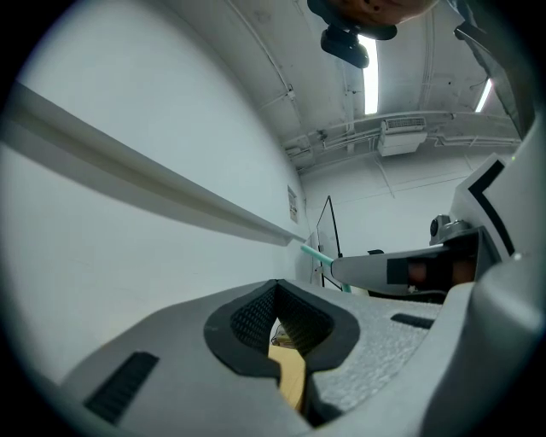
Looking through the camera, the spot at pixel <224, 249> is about 88.5 centimeters away.
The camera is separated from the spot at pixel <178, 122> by 49.2 centimeters.
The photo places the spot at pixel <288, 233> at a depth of 174.8 centimeters.
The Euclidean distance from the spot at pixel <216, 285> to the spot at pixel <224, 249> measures 25.6 centimeters.
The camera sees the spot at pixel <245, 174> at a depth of 99.5 centimeters.
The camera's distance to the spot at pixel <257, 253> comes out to 123.4 centimeters.
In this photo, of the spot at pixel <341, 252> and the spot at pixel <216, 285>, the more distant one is the spot at pixel <341, 252>.
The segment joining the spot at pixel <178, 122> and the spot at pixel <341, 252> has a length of 274.2 centimeters.
